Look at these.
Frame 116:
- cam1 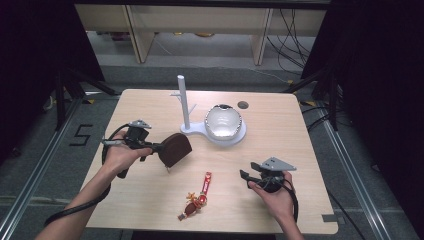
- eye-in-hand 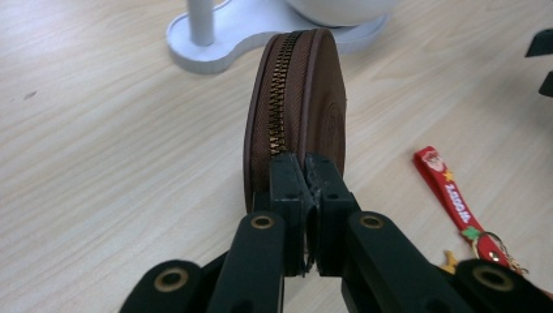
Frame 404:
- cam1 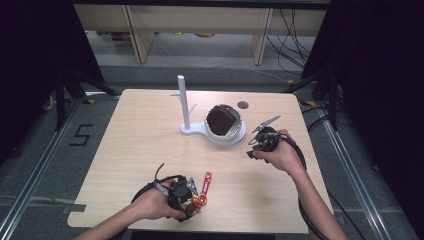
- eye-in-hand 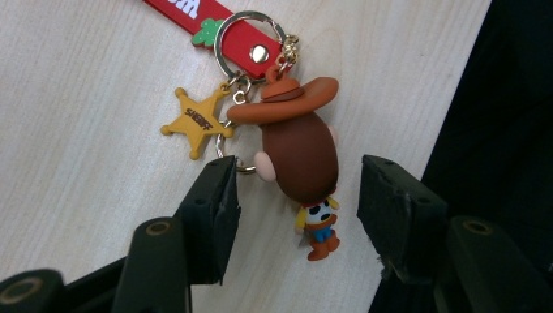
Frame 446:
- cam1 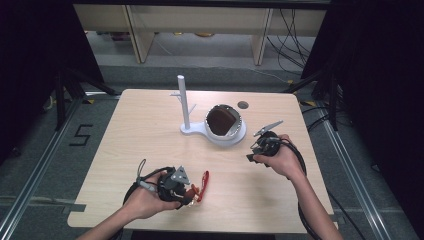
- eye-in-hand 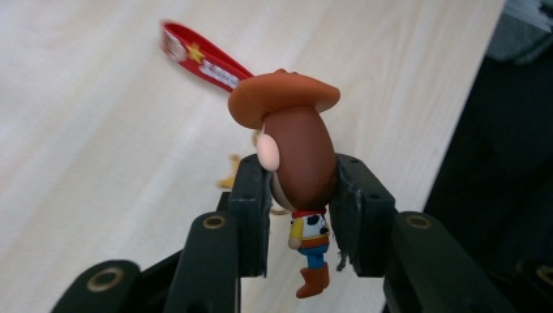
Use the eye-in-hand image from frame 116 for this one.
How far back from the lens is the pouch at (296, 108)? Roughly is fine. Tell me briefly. 12cm from the camera.
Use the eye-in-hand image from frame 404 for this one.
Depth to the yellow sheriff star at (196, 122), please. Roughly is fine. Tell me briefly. 11cm, roughly.
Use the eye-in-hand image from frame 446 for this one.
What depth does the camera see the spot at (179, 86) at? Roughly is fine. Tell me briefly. Approximately 17cm.
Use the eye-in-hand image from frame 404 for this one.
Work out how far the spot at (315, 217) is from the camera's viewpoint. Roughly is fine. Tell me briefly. Depth: 11cm.
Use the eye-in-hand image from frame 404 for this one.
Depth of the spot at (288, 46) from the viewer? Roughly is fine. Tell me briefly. 11cm or so.
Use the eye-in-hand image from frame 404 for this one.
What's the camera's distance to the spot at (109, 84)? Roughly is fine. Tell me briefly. 11cm.
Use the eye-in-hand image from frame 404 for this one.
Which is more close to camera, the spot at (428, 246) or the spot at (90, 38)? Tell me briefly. Looks like the spot at (428, 246).
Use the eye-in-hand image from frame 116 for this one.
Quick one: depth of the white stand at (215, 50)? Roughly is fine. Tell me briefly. Close to 24cm.
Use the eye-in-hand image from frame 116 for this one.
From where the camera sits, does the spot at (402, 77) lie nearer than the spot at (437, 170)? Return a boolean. False
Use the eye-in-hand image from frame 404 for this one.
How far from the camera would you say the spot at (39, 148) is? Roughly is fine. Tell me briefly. Somewhere near 11cm.
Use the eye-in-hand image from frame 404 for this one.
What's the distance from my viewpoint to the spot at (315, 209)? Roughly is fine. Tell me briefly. Estimated at 11cm.
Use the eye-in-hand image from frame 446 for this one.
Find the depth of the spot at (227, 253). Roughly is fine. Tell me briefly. Around 6cm.
